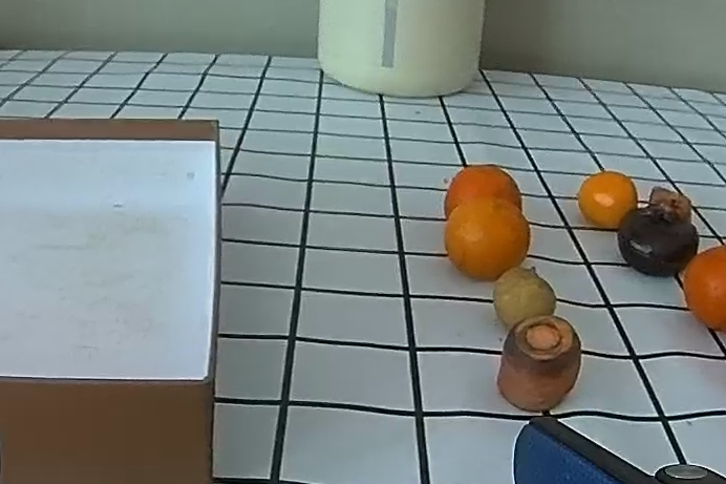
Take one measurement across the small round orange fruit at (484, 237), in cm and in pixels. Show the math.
True size ≈ 3.9 cm
Endpoints: (449, 259), (522, 215)
Size in pixels = sqrt((522 - 449)^2 + (259 - 215)^2) = 85 px
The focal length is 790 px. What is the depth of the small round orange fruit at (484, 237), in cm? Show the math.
Depth = focal length * true size / size in pixels = 790 * 3.9 / 85 = 36.2 cm
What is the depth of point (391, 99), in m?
0.588
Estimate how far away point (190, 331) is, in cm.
30.4
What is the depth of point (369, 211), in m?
0.410
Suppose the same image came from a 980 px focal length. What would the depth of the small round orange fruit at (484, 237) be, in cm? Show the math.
Depth = focal length * true size / size in pixels = 980 * 3.9 / 85 = 45.0 cm
